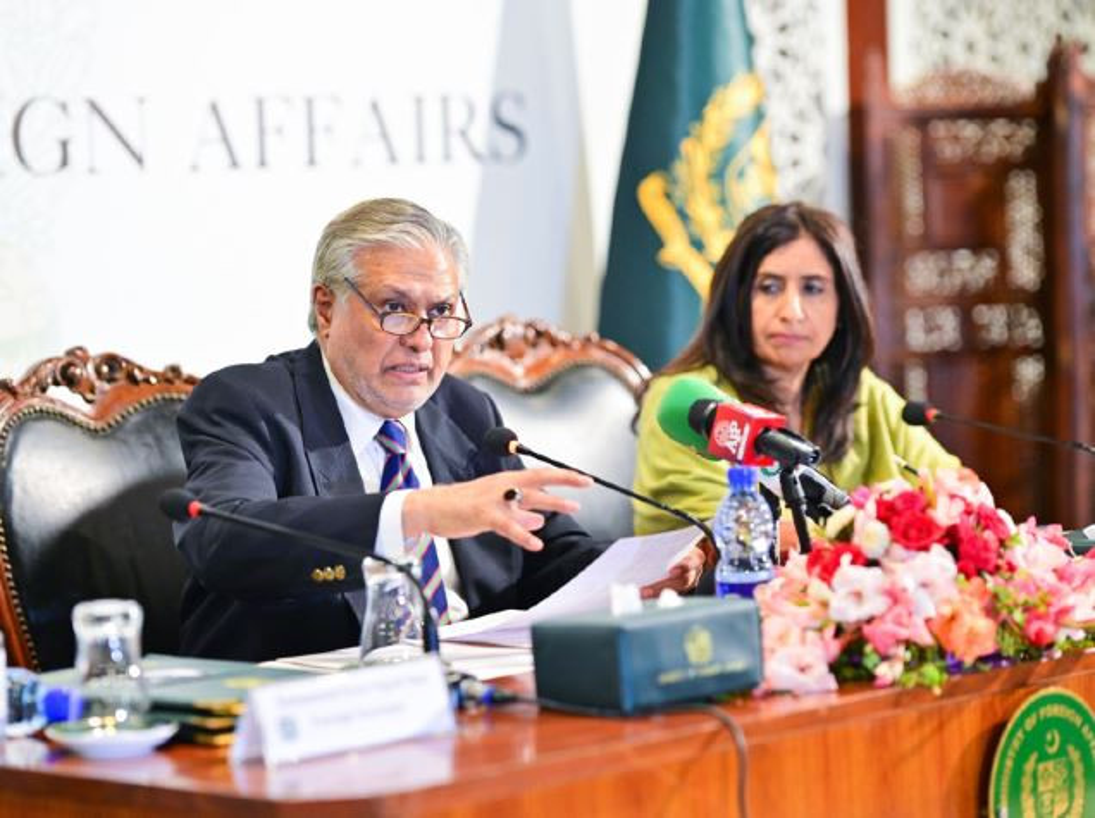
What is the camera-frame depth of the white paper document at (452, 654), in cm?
422.8
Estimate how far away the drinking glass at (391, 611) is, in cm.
395.0
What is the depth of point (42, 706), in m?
3.497
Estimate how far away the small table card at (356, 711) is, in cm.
315.2
